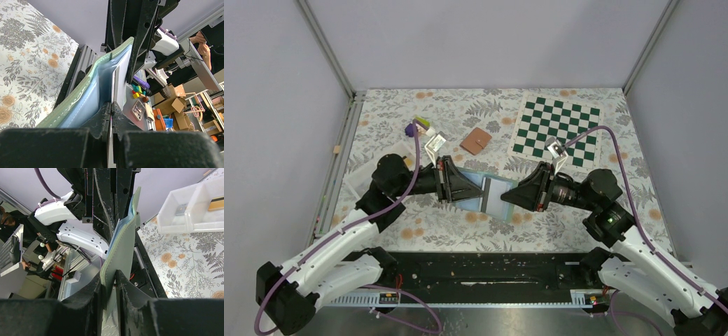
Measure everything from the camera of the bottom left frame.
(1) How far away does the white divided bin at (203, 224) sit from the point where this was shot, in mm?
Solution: 453 millimetres
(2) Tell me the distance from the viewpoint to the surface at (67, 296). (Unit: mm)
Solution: 855 millimetres
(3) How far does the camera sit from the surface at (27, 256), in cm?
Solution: 85.8 centimetres
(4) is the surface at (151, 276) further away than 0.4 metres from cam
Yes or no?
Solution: yes
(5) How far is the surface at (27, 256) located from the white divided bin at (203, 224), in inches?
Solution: 34.1 inches
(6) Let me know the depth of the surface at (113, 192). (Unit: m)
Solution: 0.197 metres
